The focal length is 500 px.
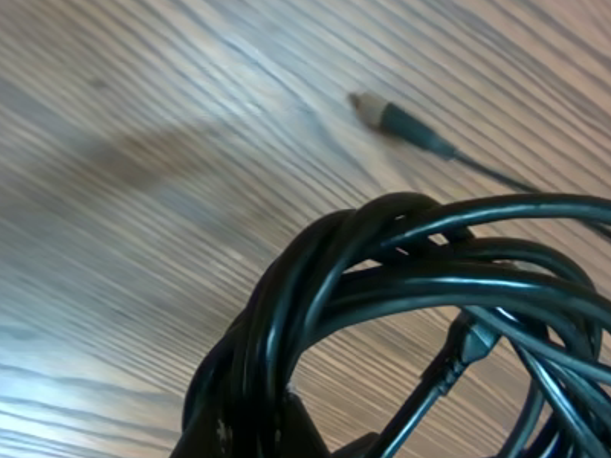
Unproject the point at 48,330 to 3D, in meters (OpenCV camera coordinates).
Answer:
(-0.120, 0.047, 0.219)

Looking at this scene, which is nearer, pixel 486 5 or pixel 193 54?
pixel 193 54

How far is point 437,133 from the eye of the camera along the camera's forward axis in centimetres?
26.2

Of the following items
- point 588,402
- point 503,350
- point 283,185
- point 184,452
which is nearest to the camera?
point 184,452

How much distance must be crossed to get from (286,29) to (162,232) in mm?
107

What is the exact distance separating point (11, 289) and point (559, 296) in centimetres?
21.1

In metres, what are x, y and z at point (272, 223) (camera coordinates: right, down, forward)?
(-0.017, -0.002, 0.244)

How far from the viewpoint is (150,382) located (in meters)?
0.243

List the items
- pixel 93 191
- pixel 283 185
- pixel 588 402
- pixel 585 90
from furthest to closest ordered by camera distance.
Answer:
pixel 585 90, pixel 283 185, pixel 93 191, pixel 588 402

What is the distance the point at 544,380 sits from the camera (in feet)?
0.397

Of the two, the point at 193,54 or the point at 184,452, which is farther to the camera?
the point at 193,54

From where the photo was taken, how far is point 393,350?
0.287 m

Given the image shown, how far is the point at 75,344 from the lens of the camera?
8.86 inches

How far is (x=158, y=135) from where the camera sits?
21.5 centimetres

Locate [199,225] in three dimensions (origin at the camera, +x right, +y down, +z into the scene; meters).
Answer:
(-0.051, -0.002, 0.231)

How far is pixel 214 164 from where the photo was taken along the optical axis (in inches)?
8.92

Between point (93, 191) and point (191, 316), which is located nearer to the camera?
point (93, 191)

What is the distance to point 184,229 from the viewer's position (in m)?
0.229

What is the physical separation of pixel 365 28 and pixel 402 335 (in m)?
0.164

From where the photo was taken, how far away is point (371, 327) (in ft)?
0.912

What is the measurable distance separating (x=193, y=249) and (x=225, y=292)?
1.09 inches

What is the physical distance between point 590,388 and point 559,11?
22.0 centimetres

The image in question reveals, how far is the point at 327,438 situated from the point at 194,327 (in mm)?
109
